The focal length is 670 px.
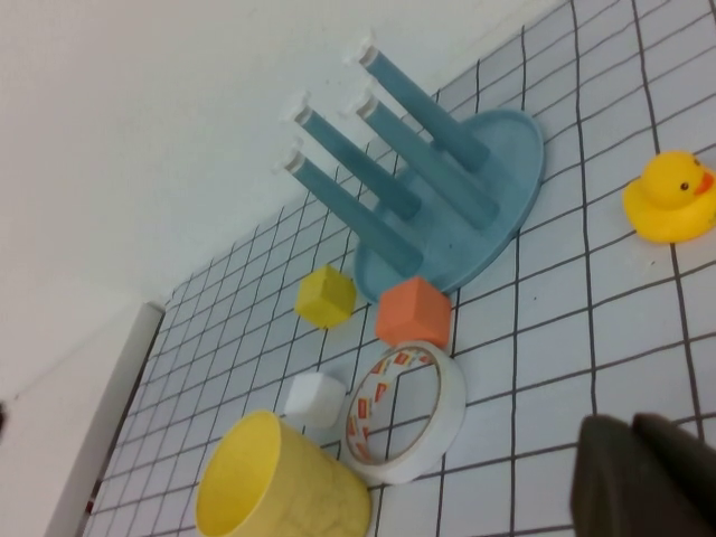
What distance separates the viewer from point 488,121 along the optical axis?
1.648ft

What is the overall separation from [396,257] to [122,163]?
0.374 m

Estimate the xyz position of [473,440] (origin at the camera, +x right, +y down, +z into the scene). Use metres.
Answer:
(0.065, 0.085, 0.352)

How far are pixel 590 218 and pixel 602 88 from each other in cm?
10.6

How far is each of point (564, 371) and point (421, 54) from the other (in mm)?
344

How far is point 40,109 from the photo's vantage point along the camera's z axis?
0.657 meters

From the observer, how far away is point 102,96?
63.9 centimetres

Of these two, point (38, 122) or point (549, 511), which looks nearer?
point (549, 511)

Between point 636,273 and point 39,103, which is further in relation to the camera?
point 39,103

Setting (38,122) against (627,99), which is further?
(38,122)

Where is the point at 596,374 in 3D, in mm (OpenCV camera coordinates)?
(117, 46, 321)

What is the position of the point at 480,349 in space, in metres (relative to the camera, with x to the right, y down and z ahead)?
(0.074, 0.041, 0.384)

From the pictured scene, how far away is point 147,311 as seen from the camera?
82.0cm

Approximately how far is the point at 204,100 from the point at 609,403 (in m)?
0.465

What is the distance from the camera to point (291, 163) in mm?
404

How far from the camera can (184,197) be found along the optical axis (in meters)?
0.719

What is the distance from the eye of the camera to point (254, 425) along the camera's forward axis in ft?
1.249

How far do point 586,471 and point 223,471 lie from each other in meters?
0.309

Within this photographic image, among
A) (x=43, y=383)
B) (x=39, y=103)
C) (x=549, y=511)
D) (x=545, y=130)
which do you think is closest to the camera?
(x=549, y=511)

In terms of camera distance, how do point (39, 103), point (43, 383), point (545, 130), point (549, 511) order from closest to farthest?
point (549, 511) < point (545, 130) < point (39, 103) < point (43, 383)

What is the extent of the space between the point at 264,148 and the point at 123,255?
0.246 meters

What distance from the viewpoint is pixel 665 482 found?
0.295ft

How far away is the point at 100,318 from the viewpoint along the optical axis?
0.886 metres
